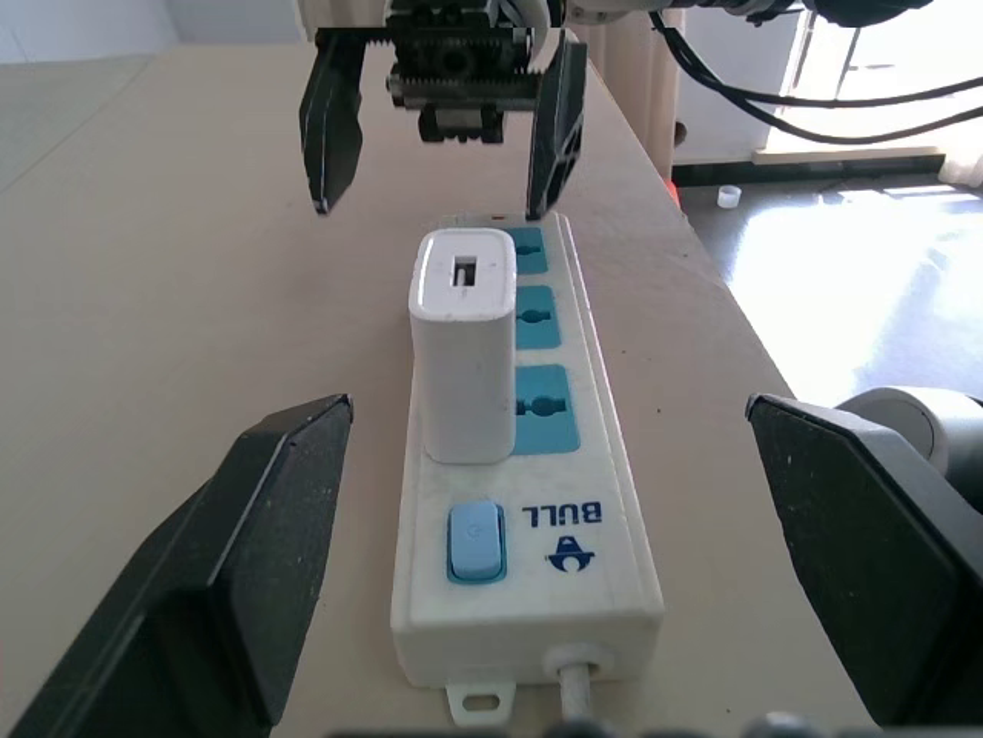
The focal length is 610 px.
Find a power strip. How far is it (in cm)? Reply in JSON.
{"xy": [572, 600], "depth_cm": 12.7}
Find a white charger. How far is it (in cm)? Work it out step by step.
Location: (463, 292)
Endpoints: (413, 346), (513, 346)
Size in the image = 513 − 413 = 100 px
Actual size ≈ 2.2 cm
Distance = focal length × actual size / size in the image = 610 × 2.2 / 100 = 13.4 cm
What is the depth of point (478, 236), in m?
0.152
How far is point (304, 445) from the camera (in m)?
0.080
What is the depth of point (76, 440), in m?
0.207
